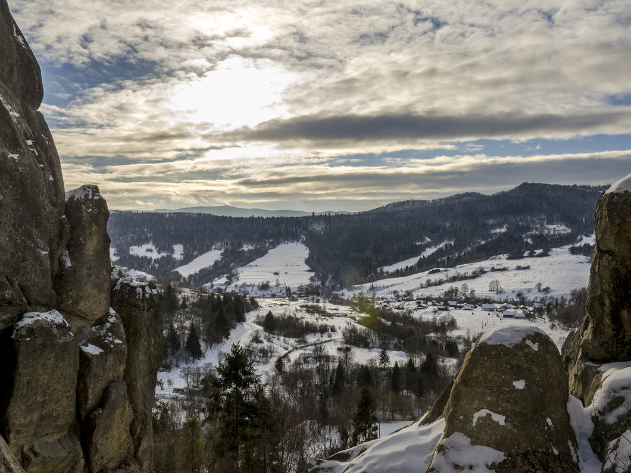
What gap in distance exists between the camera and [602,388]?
12.5 metres

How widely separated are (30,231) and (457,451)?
1627 centimetres

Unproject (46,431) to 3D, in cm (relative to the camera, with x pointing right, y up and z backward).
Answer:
(-999, -722, -1538)

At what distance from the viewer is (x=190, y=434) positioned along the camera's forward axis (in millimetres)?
37311

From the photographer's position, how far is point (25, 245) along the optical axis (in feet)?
49.5

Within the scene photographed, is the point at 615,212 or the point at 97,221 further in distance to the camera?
the point at 97,221

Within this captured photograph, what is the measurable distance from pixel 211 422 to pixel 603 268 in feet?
95.5

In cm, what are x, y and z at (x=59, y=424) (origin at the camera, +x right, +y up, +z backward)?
(-980, -721, -1588)

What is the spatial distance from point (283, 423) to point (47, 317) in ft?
101

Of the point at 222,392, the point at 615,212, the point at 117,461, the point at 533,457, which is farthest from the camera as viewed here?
the point at 222,392

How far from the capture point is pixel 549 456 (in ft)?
35.5

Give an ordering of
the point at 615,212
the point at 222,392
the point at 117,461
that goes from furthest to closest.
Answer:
the point at 222,392 > the point at 117,461 > the point at 615,212

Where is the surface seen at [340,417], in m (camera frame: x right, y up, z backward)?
(4.72, -33.48, -75.55)

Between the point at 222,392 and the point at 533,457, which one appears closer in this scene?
the point at 533,457

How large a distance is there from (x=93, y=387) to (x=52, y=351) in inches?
121

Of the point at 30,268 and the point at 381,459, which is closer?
the point at 381,459

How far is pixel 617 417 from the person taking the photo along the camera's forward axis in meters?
11.4

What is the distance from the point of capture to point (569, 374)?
1777 centimetres

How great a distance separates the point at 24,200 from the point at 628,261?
74.0 feet

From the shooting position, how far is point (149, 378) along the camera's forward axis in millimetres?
21736

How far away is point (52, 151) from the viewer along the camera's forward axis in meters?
18.3

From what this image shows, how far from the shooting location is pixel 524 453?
426 inches

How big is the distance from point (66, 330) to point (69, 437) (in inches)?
173
